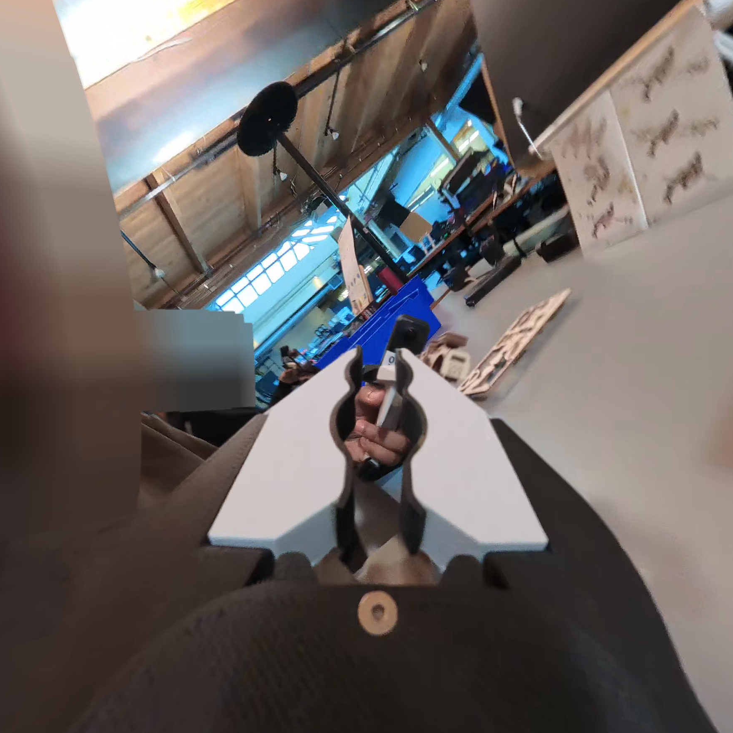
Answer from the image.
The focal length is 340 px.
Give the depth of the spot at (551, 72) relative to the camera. 45.3 cm
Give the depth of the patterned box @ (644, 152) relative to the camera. 37.3 cm
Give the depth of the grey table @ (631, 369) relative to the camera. 23.8 cm
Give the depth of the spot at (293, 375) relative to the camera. 130.6 cm
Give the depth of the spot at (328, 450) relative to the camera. 8.2 cm
